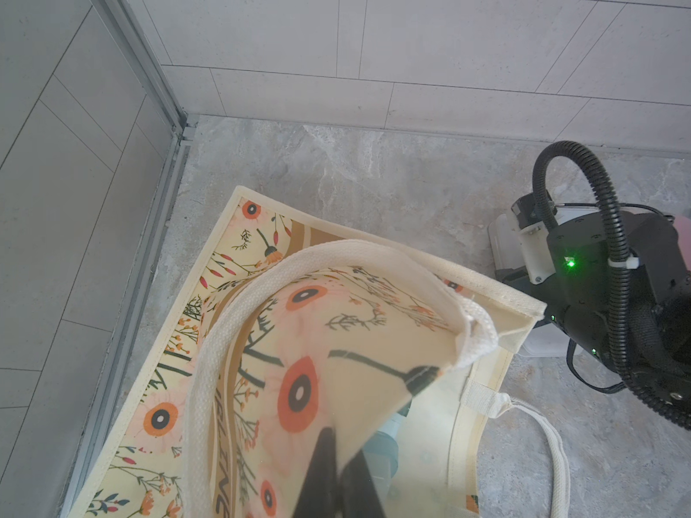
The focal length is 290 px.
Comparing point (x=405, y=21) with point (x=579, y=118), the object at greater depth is point (x=579, y=118).
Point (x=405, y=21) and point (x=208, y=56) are 11.8 inches apart.
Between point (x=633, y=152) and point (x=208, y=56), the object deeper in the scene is point (x=633, y=152).
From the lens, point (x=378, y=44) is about 17.2 inches away.
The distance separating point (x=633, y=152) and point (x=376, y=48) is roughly 20.2 inches.
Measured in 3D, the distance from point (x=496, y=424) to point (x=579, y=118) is 20.0 inches.
